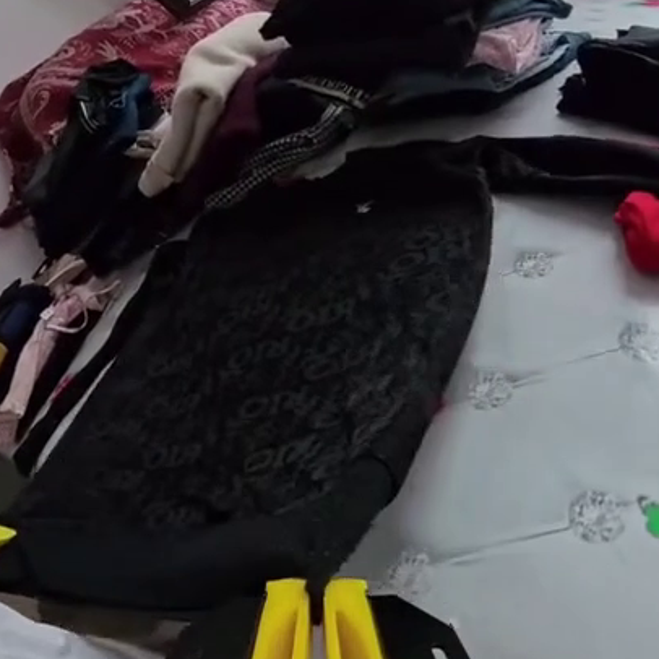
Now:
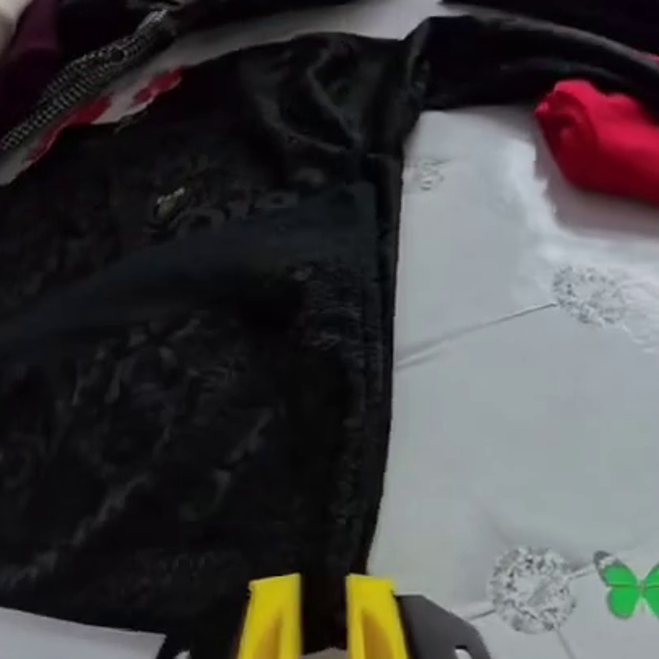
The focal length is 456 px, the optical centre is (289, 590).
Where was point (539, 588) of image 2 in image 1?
[600, 516]
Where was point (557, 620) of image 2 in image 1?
[611, 536]
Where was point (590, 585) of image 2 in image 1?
[634, 516]
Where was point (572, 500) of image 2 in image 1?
[623, 465]
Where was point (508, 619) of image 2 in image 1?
[578, 533]
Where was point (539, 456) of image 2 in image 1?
[602, 439]
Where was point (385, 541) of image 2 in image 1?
[501, 487]
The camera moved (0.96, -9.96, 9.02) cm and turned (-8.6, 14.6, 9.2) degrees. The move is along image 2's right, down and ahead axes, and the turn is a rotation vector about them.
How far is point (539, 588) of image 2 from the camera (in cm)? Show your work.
Same point in image 1: (600, 516)
Lens distortion: too large to triangulate
Depth by eye ≈ 15.9 cm
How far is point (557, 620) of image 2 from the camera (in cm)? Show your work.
Same point in image 1: (611, 536)
Lens distortion: too large to triangulate
Depth by eye ≈ 15.6 cm
